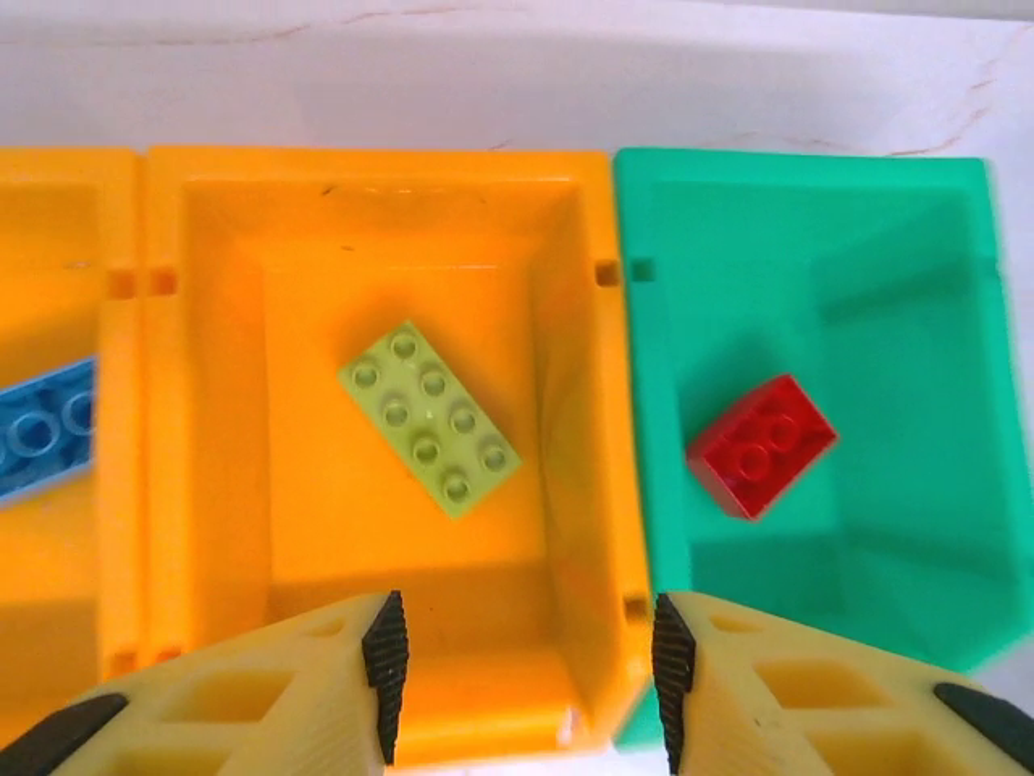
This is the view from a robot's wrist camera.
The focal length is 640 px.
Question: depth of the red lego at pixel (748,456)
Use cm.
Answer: 23.2 centimetres

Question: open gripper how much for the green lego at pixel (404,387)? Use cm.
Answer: 2.9 centimetres

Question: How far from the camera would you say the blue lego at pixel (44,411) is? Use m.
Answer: 0.196 metres

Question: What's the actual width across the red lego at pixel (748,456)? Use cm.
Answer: 3.4 centimetres

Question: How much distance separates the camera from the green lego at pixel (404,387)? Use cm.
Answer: 21.2 centimetres

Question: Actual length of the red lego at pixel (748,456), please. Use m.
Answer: 0.050 metres

